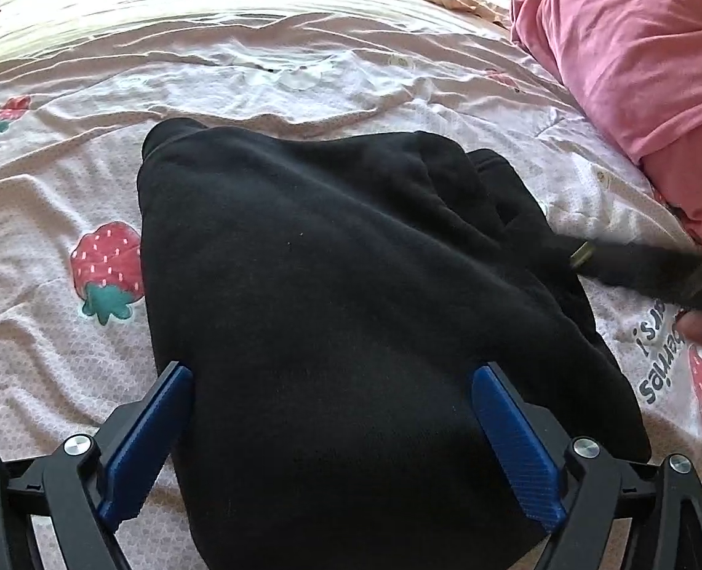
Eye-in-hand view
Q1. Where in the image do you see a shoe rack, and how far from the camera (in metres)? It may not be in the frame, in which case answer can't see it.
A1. can't see it

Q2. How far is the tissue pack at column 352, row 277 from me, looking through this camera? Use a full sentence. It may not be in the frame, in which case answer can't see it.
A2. can't see it

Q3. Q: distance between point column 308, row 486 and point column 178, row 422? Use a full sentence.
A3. The direct distance between point column 308, row 486 and point column 178, row 422 works out to 0.040 m.

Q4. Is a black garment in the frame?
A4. yes

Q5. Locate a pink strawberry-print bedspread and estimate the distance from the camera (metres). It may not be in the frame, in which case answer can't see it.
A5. column 25, row 222, 0.184 m

